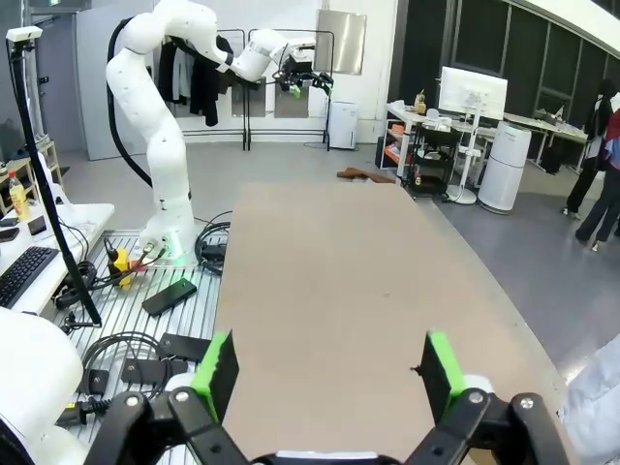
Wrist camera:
Question: Say which is more distant from the camera: the point at (558, 249) or the point at (225, 269).
Answer: the point at (558, 249)

Question: distance camera the point at (339, 67)
Answer: 388.4 centimeters

Question: What depth does the camera see the point at (468, 407) at?
Answer: 8.4 centimeters

Question: Give me the range from the camera to the point at (579, 330).
Answer: 178.4 centimeters

Question: Please determine whether the point at (272, 392) is closer to the camera than the point at (508, 335).
Answer: yep

